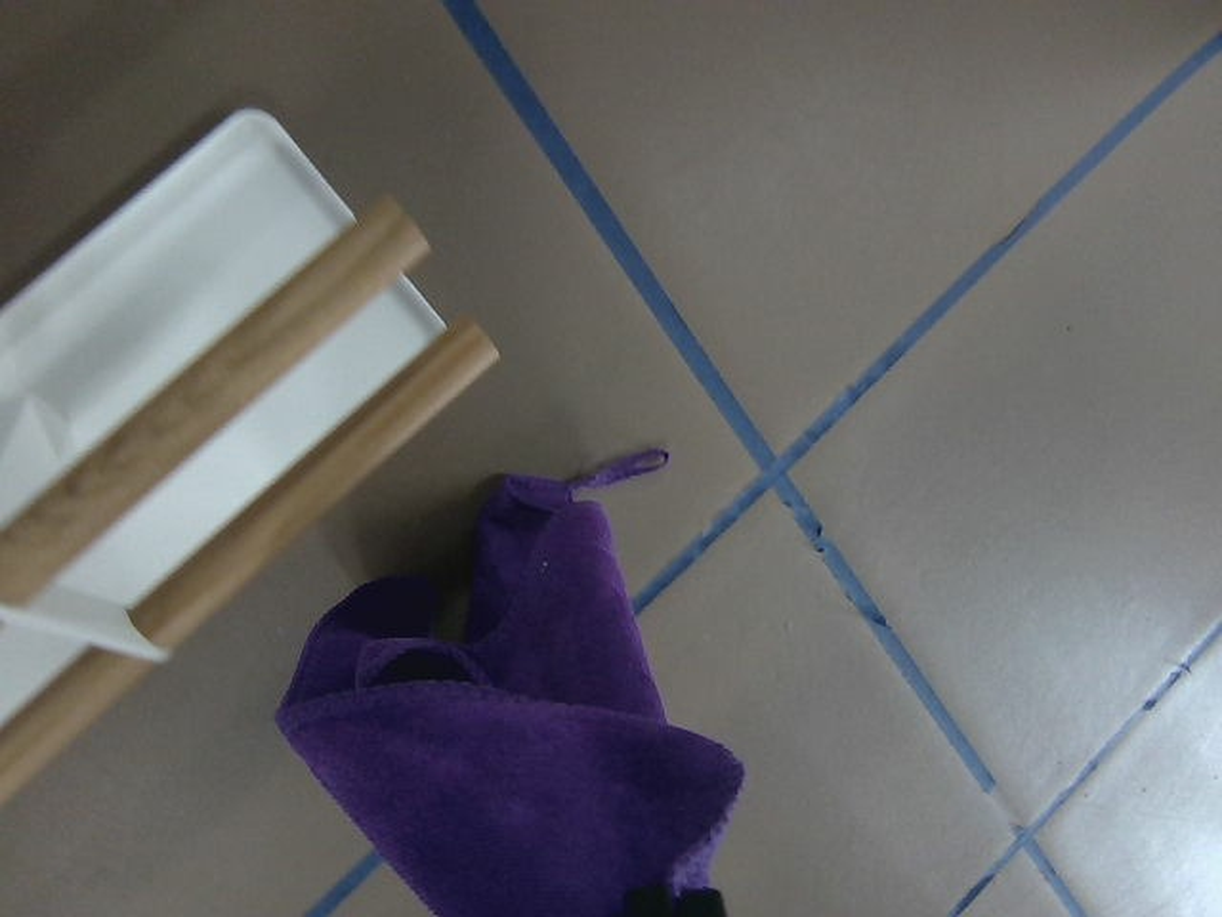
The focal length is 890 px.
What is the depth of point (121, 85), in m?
0.281
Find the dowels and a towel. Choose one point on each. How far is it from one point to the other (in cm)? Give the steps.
Dowels: at (230, 363), depth ≈ 19.9 cm
Towel: at (514, 767), depth ≈ 21.7 cm
Gap across the image ≈ 11.4 cm
Depth gap = 21.7 − 19.9 = 1.8 cm
Total distance = √(gap across the image² + depth gap²) = √(11.4² + 1.8²) = 11.5 cm
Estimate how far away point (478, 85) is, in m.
0.325
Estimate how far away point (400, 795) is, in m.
0.221
